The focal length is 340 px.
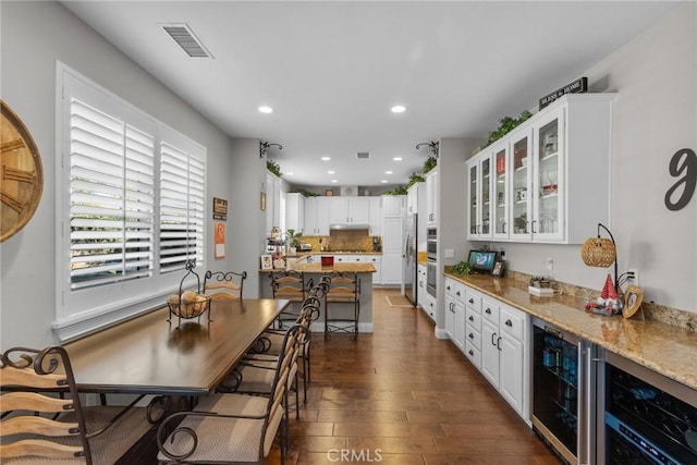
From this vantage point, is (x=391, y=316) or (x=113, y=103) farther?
(x=391, y=316)

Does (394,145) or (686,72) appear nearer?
(686,72)

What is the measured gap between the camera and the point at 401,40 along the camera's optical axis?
224 cm

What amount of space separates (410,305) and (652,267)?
4751 millimetres

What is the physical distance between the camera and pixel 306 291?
455 cm

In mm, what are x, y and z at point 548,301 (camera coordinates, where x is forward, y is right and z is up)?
(2643, 1569, -539)

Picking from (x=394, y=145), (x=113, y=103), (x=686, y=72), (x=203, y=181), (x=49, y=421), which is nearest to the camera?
(x=49, y=421)

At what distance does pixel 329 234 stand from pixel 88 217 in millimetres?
7053

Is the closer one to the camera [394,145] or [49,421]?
[49,421]

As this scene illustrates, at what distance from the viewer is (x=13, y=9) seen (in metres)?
1.62

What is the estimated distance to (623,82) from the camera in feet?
7.64

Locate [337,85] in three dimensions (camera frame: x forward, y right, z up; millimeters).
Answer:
(2910, -99, 1271)

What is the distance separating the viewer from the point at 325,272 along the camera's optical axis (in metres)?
4.58

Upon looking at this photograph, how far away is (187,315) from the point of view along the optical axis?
2.32 meters

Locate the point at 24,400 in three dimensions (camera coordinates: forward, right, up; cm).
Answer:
(116, -112, -58)

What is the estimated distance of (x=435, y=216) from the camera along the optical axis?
510 cm

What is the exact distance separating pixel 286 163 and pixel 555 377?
17.1 feet

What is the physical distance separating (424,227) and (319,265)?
6.97ft

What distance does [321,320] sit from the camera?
4914mm

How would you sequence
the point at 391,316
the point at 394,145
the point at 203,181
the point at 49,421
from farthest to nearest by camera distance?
the point at 391,316, the point at 394,145, the point at 203,181, the point at 49,421

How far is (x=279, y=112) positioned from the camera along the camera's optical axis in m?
3.58

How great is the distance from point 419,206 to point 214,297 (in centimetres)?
405

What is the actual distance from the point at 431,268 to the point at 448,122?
2.27m
